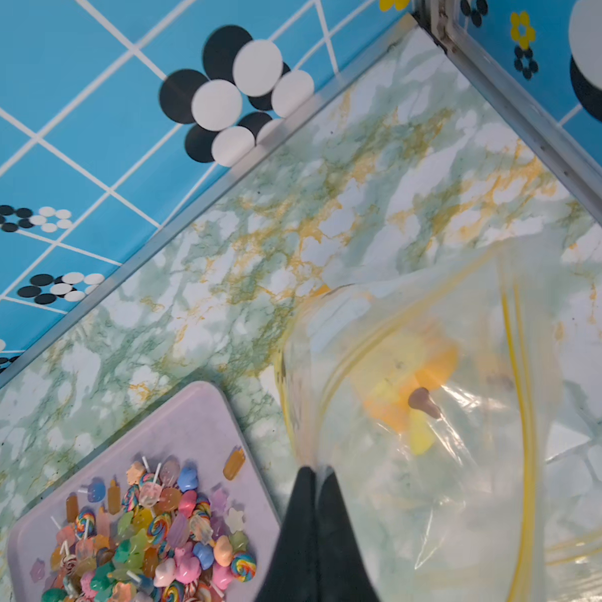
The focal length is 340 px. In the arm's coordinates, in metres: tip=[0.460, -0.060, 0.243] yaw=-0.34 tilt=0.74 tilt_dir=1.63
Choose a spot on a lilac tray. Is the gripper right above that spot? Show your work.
Lilac tray: pixel (190, 429)
Going straight down, the gripper lands at: (389, 406)
Gap right in the picture: about -0.212 m
Gap up in the picture: about -0.030 m
Picture right, in the arm's axes = (cos(yaw), sin(yaw)) = (cos(-0.34), sin(-0.34)) = (0.943, -0.333)
Picture up, in the arm's axes = (-sin(yaw), cos(yaw)) = (0.333, 0.943)
Move = gap right * picture right + gap up * picture up = -0.212 * (0.943, -0.333) + (-0.030) * (0.333, 0.943) = (-0.210, 0.042) m
Target = tip + move = (0.460, -0.060) + (-0.210, 0.042) = (0.250, -0.018) m
Length of the move = sqrt((-0.210)^2 + 0.042^2) = 0.214 m
Lined up (within 0.02 m)? 0.214 >= 0.02, so no
